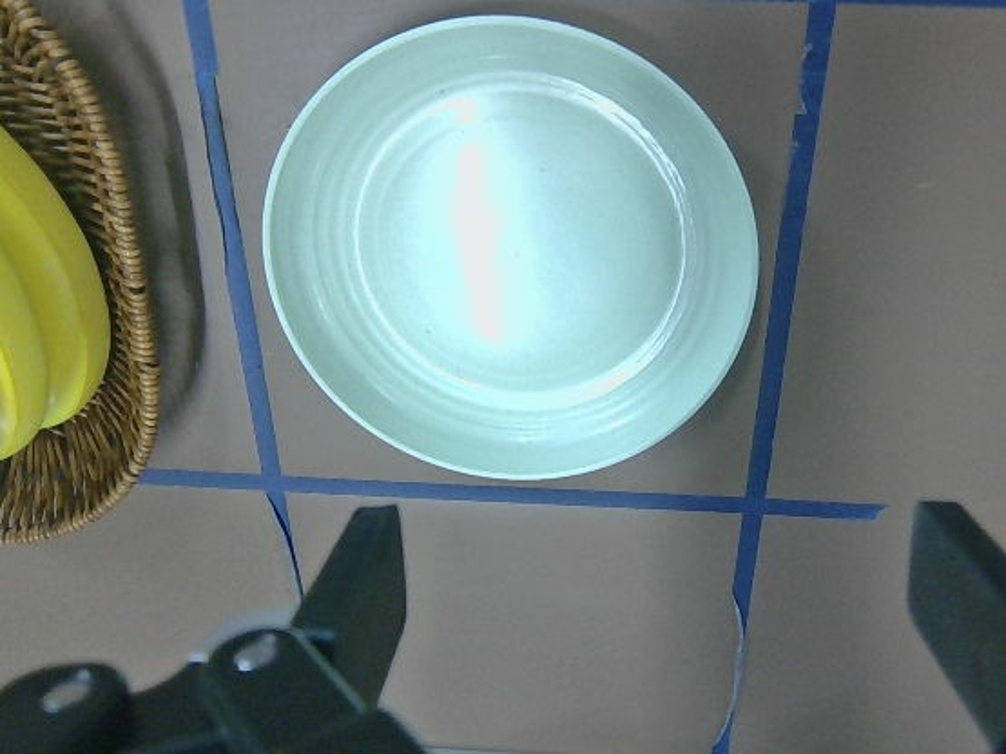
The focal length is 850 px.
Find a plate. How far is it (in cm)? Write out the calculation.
Location: (510, 232)
Edge pixels: (263, 247), (756, 247)
Size in pixels = 756 - 263 = 493 px
Physical size ≈ 19.5 cm
Distance = focal length * physical size / size in pixels = 850 * 19.5 / 493 = 33.6 cm
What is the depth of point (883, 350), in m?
0.373
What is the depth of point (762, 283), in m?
0.362
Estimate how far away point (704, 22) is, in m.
0.317
